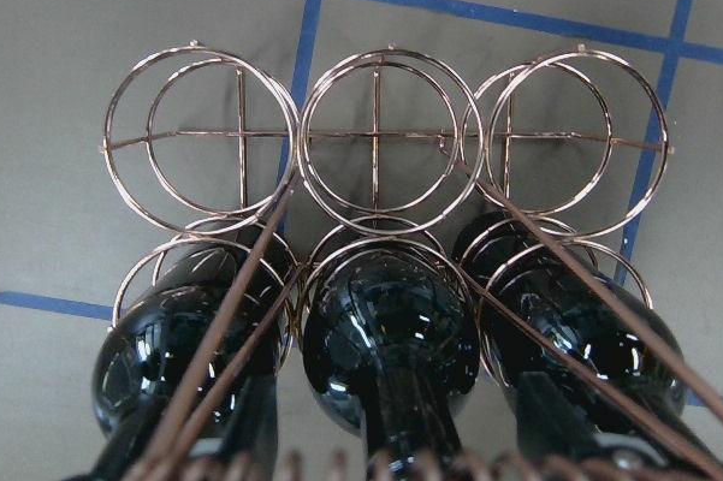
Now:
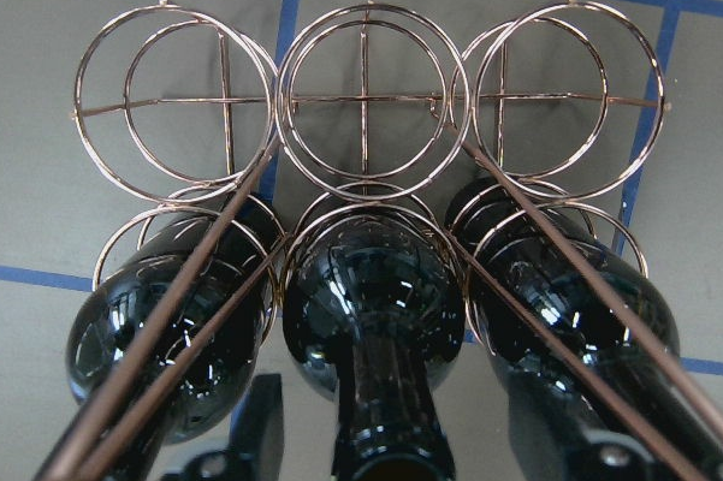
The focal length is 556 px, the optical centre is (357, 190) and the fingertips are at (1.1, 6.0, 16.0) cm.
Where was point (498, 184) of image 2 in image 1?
[508, 220]
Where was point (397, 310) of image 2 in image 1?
[416, 343]
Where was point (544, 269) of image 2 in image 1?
[554, 302]
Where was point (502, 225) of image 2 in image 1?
[514, 260]
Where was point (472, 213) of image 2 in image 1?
[480, 247]
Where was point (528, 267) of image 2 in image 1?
[538, 299]
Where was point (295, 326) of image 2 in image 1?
[315, 357]
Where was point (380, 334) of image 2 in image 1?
[402, 367]
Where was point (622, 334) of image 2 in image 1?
[632, 364]
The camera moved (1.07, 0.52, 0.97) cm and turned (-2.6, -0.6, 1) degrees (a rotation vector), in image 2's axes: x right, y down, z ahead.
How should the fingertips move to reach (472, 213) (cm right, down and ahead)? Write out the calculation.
In image 1: (480, 247)
Lens distortion: small, but the shift is too small to rely on once the turn is undone
Estimated depth: about 30.8 cm
Right of the camera = (x - centre x) * depth / focal length = (472 - 357) * 30.8 / 556 = 6.4 cm
Down from the camera = (y - centre y) * depth / focal length = (213 - 190) * 30.8 / 556 = 1.3 cm
From the fingertips = (right, down, depth) - fingertips = (6.4, 1.3, 30.8) - (1.1, 6.0, 16.0) = (5.3, -4.7, 14.8) cm
Would the fingertips close on that exact spot? no
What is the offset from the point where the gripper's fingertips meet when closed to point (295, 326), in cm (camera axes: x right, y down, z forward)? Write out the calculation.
In image 1: (315, 357)
Lens distortion: small
Without the rotation = (315, 357) rotated by (2.6, 0.6, -1) degrees = (324, 330)
Disparity in x = 324 - 295 = 29 px
Pixels from centre = 324 - 357 = -33 px
Depth = (focal length * move right - pixels from centre * move ahead) / disparity = (556 * 1.07 - (-33) * 0.97) / 29 = (594.92 - (-32.01)) / 29 = 626.93 / 29 = 21.6 cm
Right of the camera = (x - centre x) * depth / focal length = (295 - 357) * 21.6 / 556 = -2.4 cm
Down from the camera = (y - centre y) * depth / focal length = (326 - 190) * 21.6 / 556 = 5.3 cm
From the fingertips = (right, down, depth) - fingertips = (-2.4, 5.3, 21.6) - (1.1, 6.0, 16.0) = (-3.5, -0.7, 5.6) cm
Would the fingertips close on that exact spot? no
